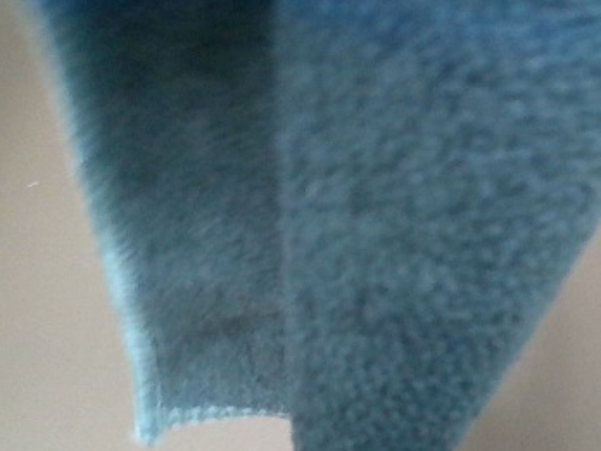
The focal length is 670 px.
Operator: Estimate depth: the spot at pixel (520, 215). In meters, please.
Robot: 0.111 meters
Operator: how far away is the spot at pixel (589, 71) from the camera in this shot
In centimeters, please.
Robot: 10.3 centimeters
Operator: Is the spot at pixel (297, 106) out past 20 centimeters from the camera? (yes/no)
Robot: no
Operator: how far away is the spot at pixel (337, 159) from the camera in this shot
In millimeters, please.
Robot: 124 millimeters
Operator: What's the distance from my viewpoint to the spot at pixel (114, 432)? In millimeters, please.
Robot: 358 millimeters
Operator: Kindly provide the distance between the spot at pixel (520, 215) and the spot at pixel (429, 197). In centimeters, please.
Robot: 1.6 centimeters
